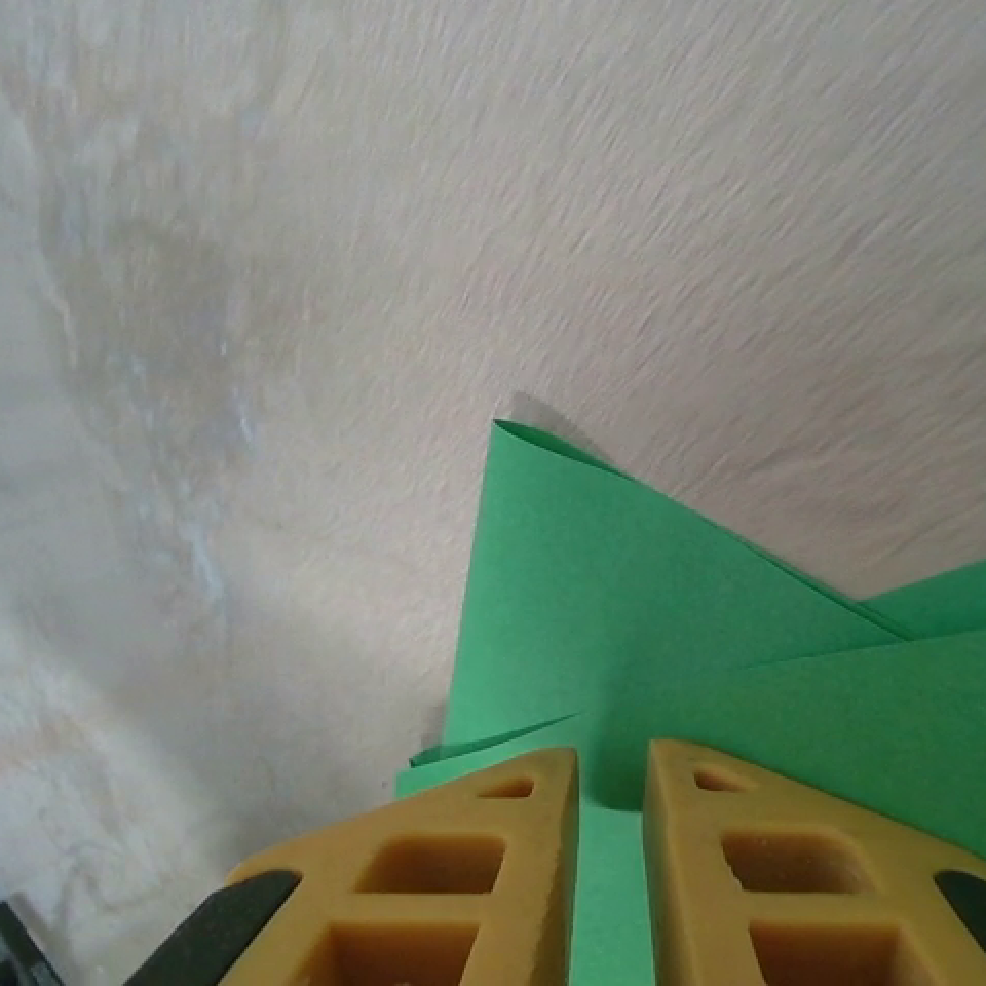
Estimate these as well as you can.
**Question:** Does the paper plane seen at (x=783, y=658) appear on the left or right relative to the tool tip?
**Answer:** right

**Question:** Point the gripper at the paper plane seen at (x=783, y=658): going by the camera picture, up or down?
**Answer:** up

